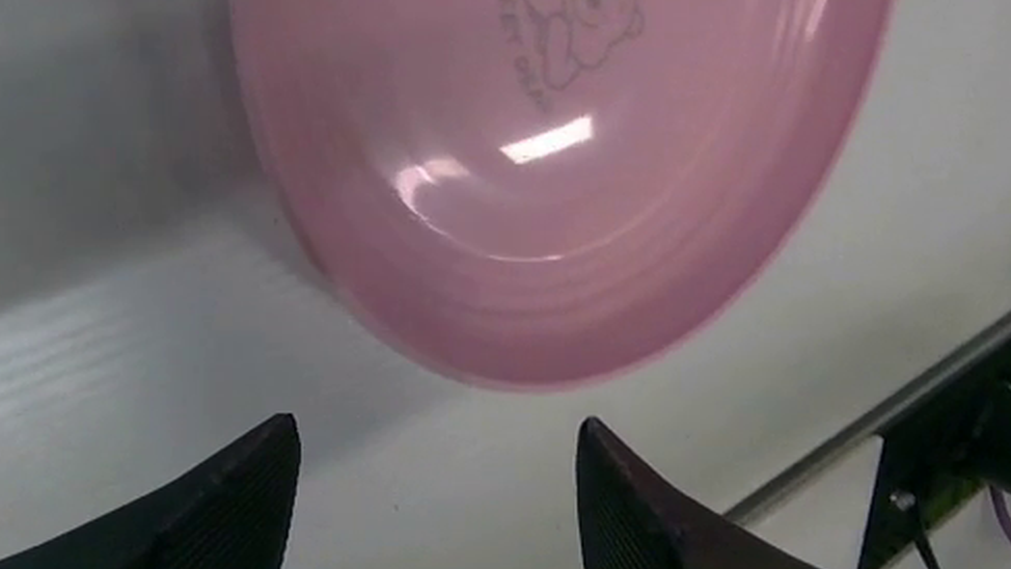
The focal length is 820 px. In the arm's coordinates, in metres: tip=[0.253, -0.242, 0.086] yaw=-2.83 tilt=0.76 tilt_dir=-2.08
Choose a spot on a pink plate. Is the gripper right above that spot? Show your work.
Pink plate: pixel (555, 69)
Where the gripper would land: (284, 316)
Offset right in the image ≈ 0.076 m
Offset up in the image ≈ 0.055 m
Image right, in the arm's axes = (cos(yaw), sin(yaw)) = (cos(-2.83), sin(-2.83)) = (-0.952, -0.307)
Image up, in the arm's axes = (-sin(yaw), cos(yaw)) = (0.307, -0.952)
Move = offset right * image right + offset up * image up = 0.076 * (-0.952, -0.307) + 0.055 * (0.307, -0.952) = (-0.055, -0.076) m
New position = tip + move = (0.253, -0.242) + (-0.055, -0.076) = (0.198, -0.318) m
Length of the move = sqrt((-0.055)^2 + (-0.076)^2) = 0.094 m
Lined up (within 0.02 m)? 0.094 >= 0.02, so no
